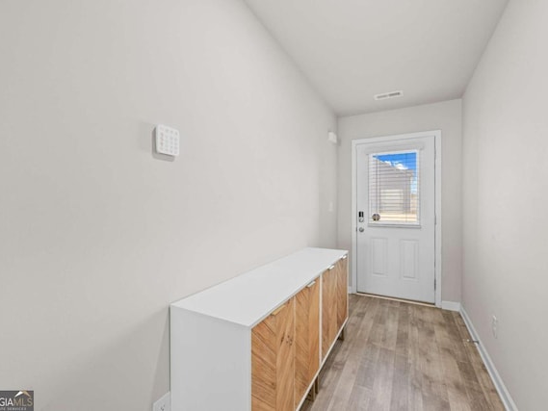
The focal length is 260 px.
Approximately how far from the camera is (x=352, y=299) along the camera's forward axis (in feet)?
11.9

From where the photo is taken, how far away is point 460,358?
218 centimetres

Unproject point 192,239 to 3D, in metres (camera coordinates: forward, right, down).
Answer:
(1.39, -0.42, 0.18)

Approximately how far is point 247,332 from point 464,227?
3071 mm

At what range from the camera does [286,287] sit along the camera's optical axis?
4.99ft

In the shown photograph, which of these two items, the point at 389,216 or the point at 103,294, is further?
the point at 389,216

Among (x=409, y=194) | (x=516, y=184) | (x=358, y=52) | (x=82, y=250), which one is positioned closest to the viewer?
(x=82, y=250)

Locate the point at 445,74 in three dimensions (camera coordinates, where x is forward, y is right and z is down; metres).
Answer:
(2.65, 1.75, -1.33)

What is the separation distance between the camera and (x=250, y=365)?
1.07 m

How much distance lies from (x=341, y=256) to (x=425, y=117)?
7.59ft

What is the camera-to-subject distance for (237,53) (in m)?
1.74

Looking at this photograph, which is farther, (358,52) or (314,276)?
(358,52)

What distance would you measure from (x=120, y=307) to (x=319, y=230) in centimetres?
241

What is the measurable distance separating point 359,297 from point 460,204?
5.81 feet

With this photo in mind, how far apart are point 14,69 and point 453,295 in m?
4.15

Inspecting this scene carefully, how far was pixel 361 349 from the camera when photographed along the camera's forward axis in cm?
234

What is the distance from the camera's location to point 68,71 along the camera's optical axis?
2.97 ft

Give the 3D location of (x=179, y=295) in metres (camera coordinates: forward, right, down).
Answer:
(1.32, -0.46, 0.45)

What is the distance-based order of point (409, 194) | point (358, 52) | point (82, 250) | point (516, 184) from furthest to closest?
point (409, 194), point (358, 52), point (516, 184), point (82, 250)

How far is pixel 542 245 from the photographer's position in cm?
125

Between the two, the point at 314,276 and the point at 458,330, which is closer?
the point at 314,276

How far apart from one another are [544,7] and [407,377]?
2366mm

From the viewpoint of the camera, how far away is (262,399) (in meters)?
1.14
